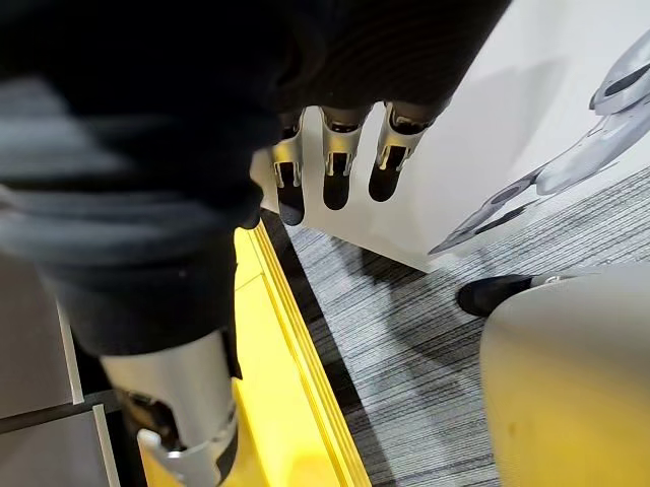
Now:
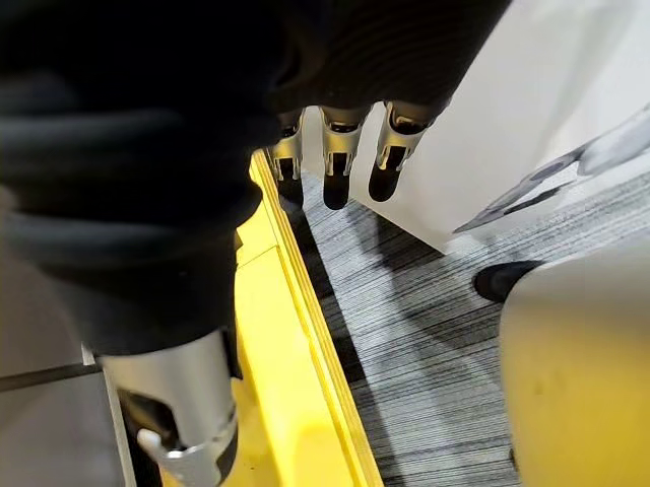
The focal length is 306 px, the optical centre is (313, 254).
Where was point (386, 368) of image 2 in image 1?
[379, 389]
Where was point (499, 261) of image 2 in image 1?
[479, 277]
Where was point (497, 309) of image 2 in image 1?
[482, 324]
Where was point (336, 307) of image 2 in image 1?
[326, 330]
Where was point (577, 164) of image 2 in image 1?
[535, 187]
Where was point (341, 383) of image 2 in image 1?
[333, 406]
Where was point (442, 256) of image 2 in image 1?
[424, 274]
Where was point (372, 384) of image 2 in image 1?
[367, 406]
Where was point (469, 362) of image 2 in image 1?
[460, 378]
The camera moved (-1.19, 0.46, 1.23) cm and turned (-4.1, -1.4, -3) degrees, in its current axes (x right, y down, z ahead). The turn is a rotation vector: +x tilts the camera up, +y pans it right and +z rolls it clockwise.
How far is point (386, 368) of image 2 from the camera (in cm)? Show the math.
Same point in image 1: (379, 389)
Lens distortion: small
With the camera's turn undone = (379, 389) rotated by (4.1, 1.4, 3) degrees = (378, 368)
Shift in x = 378 - 386 = -8 px, too small to triangulate
Depth by eye ~ 60.3 cm
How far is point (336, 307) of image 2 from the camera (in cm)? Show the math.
Same point in image 1: (326, 330)
Lens distortion: small
With the camera's turn undone = (326, 330) rotated by (4.1, 1.4, 3) degrees = (330, 308)
Shift in x = 330 - 336 = -6 px, too small to triangulate
Depth by eye ~ 66.4 cm
